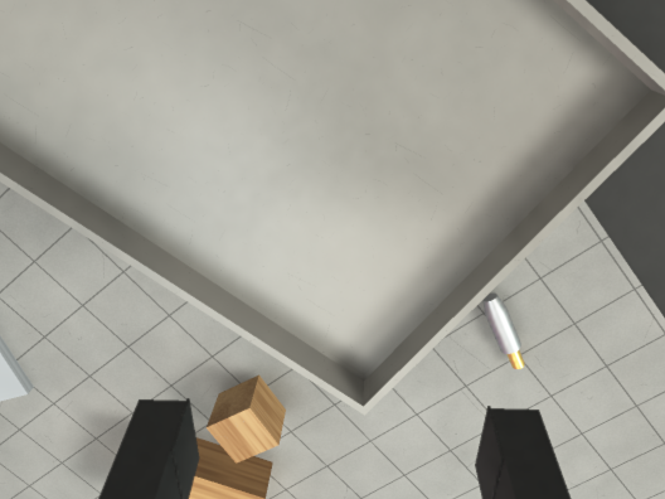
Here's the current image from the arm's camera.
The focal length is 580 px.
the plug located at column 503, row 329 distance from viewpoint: 0.238 m.
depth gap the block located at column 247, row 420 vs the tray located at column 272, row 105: 0.037 m.
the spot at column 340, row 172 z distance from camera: 0.220 m.
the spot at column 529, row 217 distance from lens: 0.220 m.
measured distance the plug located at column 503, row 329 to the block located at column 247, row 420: 0.114 m.
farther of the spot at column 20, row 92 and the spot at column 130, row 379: The spot at column 130, row 379.
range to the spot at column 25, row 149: 0.224 m.
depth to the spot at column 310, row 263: 0.238 m.
